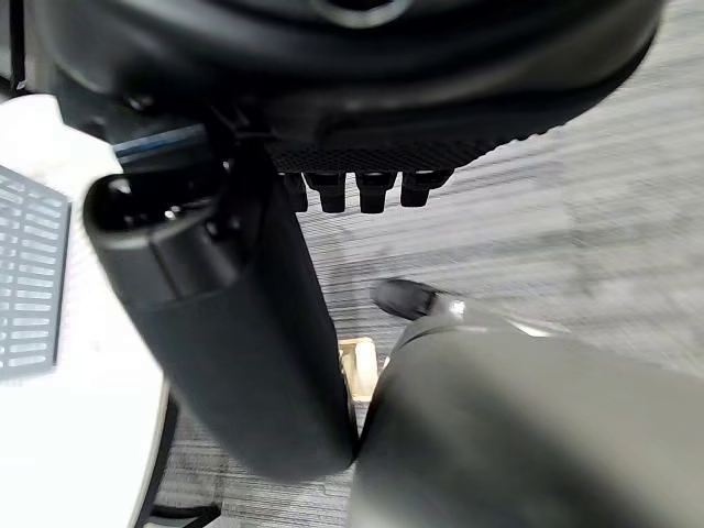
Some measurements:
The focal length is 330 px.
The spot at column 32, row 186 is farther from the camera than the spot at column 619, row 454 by 30.8 centimeters.
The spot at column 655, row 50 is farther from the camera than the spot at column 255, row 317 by 53.5 centimeters.
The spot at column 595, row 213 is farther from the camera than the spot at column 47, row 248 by 19.4 centimeters.
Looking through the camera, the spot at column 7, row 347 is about 33.8 centimeters away.
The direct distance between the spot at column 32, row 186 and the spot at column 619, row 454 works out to 55.8 centimeters.
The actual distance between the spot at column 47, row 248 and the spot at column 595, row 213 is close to 81.8 centimeters.
